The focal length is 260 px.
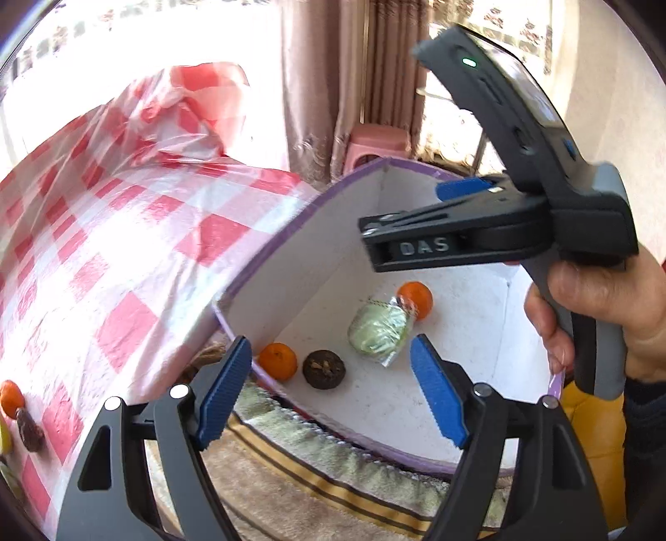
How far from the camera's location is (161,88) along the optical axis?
0.773 ft

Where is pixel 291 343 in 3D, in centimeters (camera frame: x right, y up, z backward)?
(-4.2, -7.4, -26.3)

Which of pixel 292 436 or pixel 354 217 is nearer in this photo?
pixel 292 436

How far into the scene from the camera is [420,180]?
32.0cm

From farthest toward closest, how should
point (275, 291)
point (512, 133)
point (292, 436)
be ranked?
point (275, 291), point (292, 436), point (512, 133)

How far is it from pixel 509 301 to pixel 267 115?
1085 mm

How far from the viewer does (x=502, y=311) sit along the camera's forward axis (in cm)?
28.7

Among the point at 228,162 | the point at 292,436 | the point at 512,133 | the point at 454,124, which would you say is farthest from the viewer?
the point at 454,124

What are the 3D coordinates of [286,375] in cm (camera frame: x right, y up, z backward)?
(-4.1, -9.3, -21.9)

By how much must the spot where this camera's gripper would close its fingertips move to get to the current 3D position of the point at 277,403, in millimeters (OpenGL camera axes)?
(-34, -49, -17)

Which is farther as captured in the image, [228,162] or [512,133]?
[228,162]

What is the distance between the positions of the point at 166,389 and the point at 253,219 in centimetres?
16.2

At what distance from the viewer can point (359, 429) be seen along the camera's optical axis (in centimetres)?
20.3

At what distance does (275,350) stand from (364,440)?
0.14m

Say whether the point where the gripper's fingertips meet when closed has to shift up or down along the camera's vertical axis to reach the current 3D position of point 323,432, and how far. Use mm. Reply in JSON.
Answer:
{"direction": "down", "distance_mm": 55}

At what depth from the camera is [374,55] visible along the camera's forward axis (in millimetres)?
1009

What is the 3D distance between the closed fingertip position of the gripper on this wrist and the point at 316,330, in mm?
148

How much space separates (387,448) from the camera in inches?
4.08

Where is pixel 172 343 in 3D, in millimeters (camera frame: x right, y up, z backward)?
(-107, -47, -143)

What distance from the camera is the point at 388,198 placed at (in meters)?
0.36

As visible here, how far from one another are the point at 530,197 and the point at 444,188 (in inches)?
5.52

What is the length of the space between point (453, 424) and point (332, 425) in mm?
68

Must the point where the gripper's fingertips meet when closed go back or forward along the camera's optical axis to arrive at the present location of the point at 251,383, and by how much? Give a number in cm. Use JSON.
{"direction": "forward", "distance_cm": 3.7}

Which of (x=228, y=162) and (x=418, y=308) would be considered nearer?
(x=418, y=308)

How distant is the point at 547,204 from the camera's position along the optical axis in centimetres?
6.5

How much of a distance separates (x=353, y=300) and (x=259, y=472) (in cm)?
22.5

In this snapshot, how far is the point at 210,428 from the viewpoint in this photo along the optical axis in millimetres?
63
